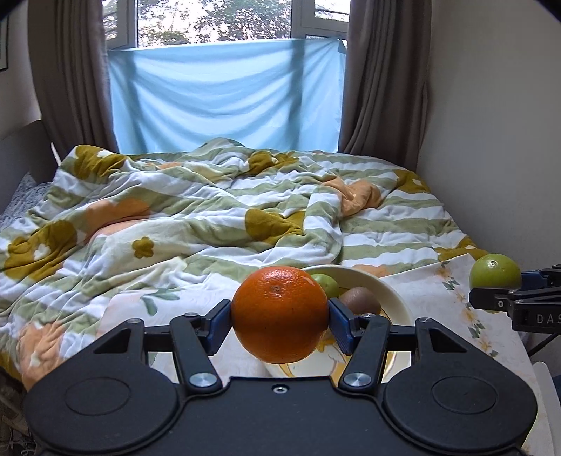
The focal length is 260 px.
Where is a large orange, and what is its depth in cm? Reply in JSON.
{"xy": [281, 314], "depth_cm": 11.8}
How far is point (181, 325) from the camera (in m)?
0.093
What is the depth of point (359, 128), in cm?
121.2
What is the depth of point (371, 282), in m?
0.339
